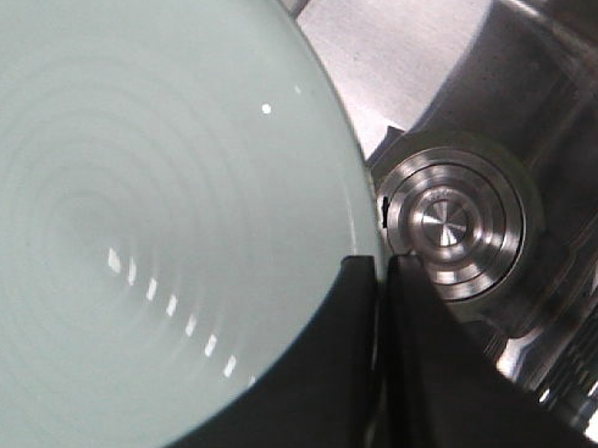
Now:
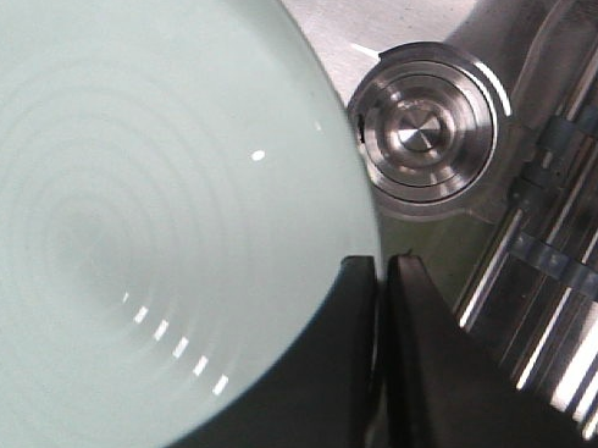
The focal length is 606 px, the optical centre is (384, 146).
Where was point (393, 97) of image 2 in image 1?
[421, 184]
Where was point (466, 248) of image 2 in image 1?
hidden
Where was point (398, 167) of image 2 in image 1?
hidden
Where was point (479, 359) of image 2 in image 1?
on the gripper
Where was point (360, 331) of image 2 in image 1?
on the gripper
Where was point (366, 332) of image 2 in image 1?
on the gripper
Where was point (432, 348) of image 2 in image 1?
on the gripper
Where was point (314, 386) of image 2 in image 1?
on the gripper
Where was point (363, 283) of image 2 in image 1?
on the gripper
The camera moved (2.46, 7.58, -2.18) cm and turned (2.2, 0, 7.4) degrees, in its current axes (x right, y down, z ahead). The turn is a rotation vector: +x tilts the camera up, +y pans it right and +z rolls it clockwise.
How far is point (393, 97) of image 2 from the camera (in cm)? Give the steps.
In image 1: (421, 184)
Lens distortion: small
Without the rotation = (421, 184) rotated by (-2.2, 0, -7.4) degrees = (427, 202)
Shift in y = 202 - 97 = 105 px
Pixels from centre = 202 - 146 = 56 px
Depth = (focal length * move down - pixels from centre * move ahead) / shift = (606 * 7.58 - 56 * (-2.18)) / 105 = (4593.48 - (-122.08)) / 105 = 4715.56 / 105 = 44.9 cm
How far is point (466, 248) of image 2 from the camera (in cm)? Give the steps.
In image 1: hidden, so can't triangulate
Depth by eye ≈ 42.2 cm
